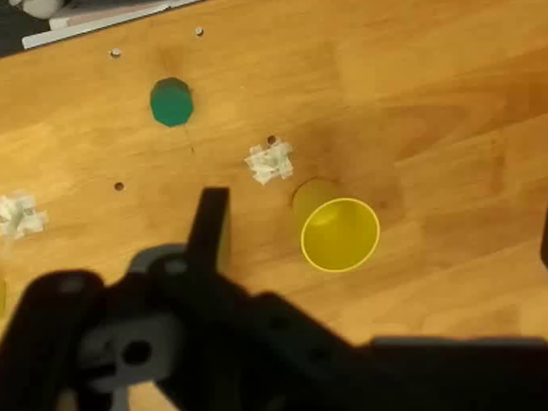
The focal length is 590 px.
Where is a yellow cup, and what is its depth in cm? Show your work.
Pixel: (334, 218)
Edge pixels: (292, 203), (370, 254)
Size in pixels = √((370 - 292)² + (254 - 203)²) = 93 px
Actual size ≈ 9.3 cm
Distance = focal length · actual size / size in pixels = 590 · 9.3 / 93 = 59.0 cm
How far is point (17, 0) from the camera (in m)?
1.12
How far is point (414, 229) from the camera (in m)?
0.67
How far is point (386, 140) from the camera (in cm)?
62.8
